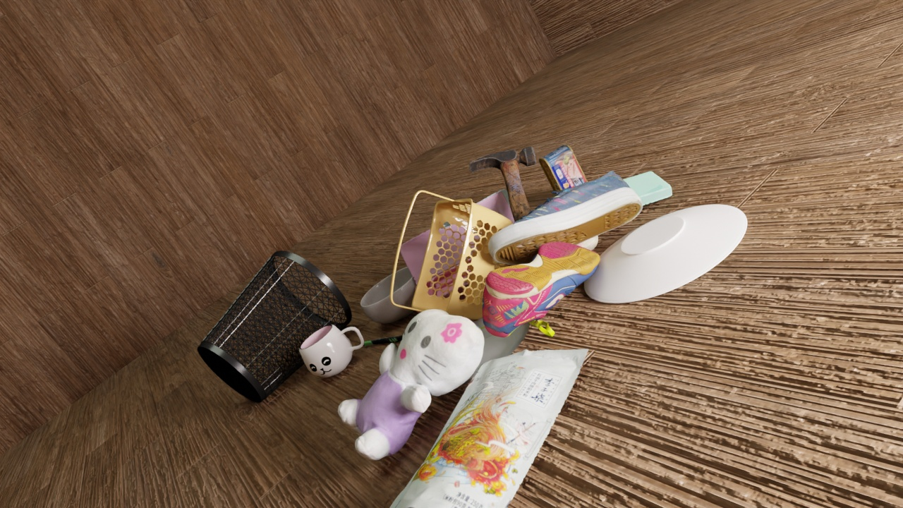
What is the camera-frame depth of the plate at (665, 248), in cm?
87.9
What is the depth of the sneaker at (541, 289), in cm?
87.8
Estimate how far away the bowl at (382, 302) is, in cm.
125.1
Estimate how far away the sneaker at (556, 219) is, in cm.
96.8
